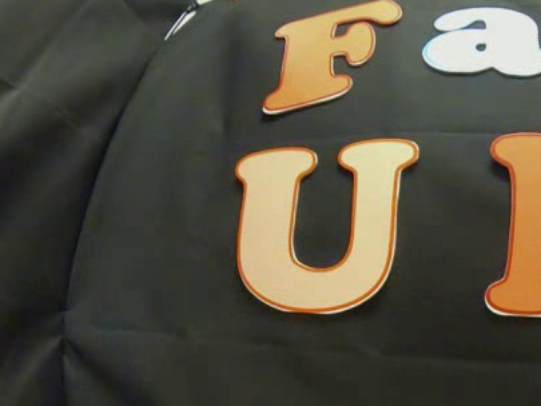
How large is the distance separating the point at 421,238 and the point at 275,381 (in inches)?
13.57

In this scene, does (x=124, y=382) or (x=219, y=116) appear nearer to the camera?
(x=124, y=382)

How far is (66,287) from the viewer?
741 millimetres

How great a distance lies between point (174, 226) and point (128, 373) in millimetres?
305

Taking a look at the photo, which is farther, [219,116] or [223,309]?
[219,116]

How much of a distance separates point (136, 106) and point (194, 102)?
14.4cm

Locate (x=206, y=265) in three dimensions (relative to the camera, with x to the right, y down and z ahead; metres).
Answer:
(-0.113, 0.114, 0.732)

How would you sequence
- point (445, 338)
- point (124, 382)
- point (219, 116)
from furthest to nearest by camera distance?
point (219, 116) → point (124, 382) → point (445, 338)

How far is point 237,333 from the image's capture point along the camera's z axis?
26.47 inches

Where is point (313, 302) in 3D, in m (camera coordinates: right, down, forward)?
(0.064, 0.173, 0.641)

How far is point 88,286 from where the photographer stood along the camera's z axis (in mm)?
761

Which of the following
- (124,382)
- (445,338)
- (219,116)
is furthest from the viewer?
(219,116)

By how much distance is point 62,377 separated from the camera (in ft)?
2.237

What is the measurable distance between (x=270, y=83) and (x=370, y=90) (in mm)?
211

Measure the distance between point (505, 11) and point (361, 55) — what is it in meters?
0.330

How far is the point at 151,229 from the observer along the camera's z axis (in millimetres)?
783

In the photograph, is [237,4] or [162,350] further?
[237,4]

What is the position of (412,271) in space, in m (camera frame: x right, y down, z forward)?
(0.210, 0.115, 0.604)

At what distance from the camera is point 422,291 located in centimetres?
58.6

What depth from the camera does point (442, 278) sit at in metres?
0.580

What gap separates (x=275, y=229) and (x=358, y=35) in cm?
49.1

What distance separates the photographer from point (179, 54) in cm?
96.6

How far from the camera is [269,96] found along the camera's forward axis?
33.21 inches
